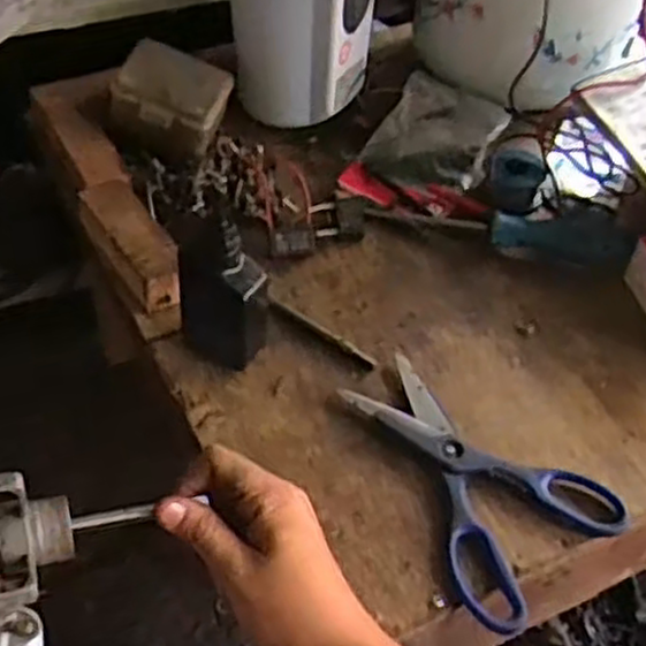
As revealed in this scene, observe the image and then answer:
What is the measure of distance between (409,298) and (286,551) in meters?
0.312

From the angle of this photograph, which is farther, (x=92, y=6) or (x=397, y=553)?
(x=92, y=6)

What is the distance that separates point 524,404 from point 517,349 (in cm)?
5.6

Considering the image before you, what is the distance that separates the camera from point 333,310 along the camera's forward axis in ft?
2.227

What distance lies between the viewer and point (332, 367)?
2.096ft

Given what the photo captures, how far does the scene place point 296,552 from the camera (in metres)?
0.428

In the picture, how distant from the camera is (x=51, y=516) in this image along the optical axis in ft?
1.363

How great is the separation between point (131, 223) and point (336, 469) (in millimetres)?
256

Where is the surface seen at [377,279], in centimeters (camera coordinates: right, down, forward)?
(4.3, -3.5, 70.9)

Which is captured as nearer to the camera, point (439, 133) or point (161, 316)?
point (161, 316)

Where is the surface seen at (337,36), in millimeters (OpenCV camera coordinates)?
(12, -242, 752)

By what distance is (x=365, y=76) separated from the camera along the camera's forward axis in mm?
835

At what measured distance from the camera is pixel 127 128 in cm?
76.5

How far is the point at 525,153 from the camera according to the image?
769mm

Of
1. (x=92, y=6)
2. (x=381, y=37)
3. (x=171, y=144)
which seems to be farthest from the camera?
(x=381, y=37)

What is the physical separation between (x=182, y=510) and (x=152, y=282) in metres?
0.262

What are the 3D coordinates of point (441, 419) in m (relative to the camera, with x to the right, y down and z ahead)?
(0.080, 0.066, 0.601)

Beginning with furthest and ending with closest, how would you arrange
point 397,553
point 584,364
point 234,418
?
point 584,364 > point 234,418 > point 397,553

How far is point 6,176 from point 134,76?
0.345 m

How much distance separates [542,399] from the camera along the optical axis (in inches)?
24.63

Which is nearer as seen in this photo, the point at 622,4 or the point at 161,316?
the point at 161,316

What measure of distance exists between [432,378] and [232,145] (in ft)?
0.858

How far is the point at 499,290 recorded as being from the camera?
28.06 inches
